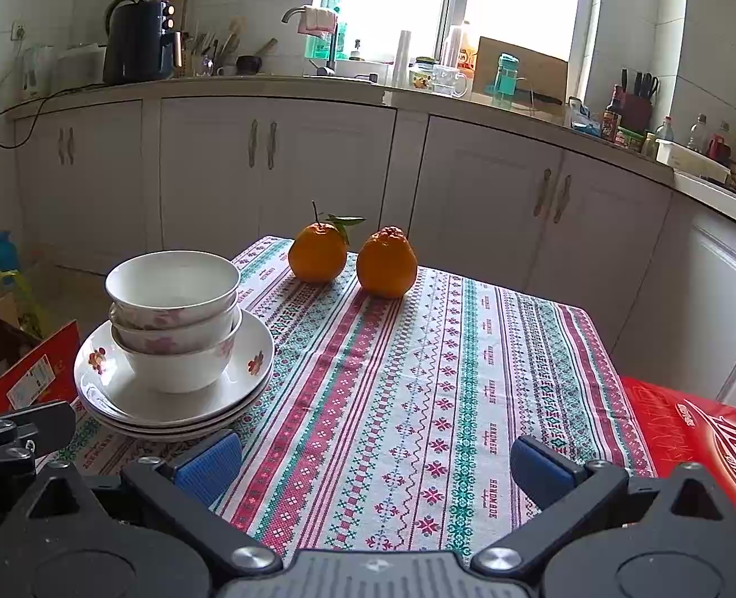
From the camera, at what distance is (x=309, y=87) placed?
3.392 ft

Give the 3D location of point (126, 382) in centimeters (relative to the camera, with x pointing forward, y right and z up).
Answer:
(32.2, -21.5, -6.9)

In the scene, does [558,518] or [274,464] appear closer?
[558,518]

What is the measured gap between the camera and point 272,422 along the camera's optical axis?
0.337 metres

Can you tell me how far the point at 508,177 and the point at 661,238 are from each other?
517mm

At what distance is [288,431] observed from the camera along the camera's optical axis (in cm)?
33.1

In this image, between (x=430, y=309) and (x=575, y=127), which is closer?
(x=430, y=309)

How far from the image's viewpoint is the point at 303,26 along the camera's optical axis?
3.999ft

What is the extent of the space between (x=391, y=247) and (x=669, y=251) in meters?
0.950

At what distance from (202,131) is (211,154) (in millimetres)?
79

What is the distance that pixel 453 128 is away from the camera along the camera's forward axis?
1.047 meters

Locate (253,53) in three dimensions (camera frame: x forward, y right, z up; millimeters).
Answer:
(1436, -459, 997)

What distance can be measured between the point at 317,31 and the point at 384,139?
22.49 inches

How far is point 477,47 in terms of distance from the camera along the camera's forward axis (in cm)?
129.2

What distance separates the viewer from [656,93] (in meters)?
1.157

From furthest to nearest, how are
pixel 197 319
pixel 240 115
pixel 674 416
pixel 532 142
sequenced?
pixel 240 115, pixel 532 142, pixel 674 416, pixel 197 319

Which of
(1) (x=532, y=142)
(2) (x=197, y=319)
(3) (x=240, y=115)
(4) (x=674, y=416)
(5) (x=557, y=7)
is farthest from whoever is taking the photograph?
(5) (x=557, y=7)

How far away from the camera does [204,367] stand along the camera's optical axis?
11.87 inches

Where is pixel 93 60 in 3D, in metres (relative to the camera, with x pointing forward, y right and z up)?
(1.118, -1.008, 0.915)

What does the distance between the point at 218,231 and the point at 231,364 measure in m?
1.036

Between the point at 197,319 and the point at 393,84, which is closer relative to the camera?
the point at 197,319

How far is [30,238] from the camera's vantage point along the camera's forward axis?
1.424m

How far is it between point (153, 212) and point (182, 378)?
121.1 centimetres
